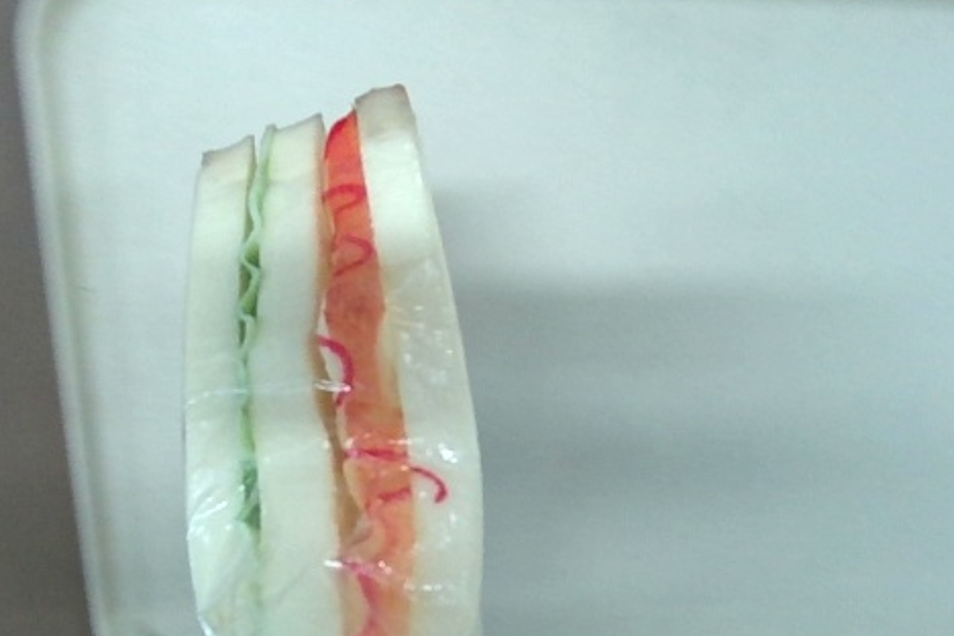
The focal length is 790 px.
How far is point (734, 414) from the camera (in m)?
0.292
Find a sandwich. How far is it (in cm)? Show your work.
Location: (319, 451)
Edge pixels: (186, 509), (481, 498)
Span in pixels = √((481 - 186)² + (509 - 498)²) = 295 px
True span ≈ 5.3 cm
Distance from the camera = focal length · true span / span in pixels = 790 · 5.3 / 295 = 14.2 cm
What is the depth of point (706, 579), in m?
0.316
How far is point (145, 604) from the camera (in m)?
0.312
